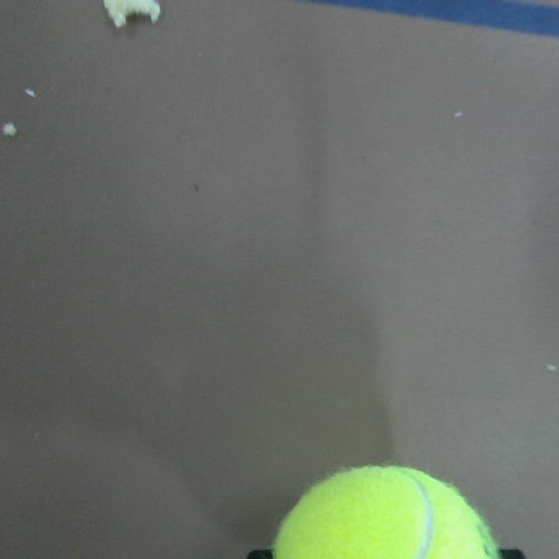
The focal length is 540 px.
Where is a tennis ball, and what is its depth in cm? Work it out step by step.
Position in the image: (372, 511)
Opposite edges: (289, 512), (476, 512)
Apparent size = 476 - 289 = 187 px
Actual size ~ 5.5 cm
Distance from the camera = focal length * actual size / apparent size = 540 * 5.5 / 187 = 15.9 cm
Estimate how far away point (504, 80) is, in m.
0.183
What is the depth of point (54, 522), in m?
0.182
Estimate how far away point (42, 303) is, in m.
0.175
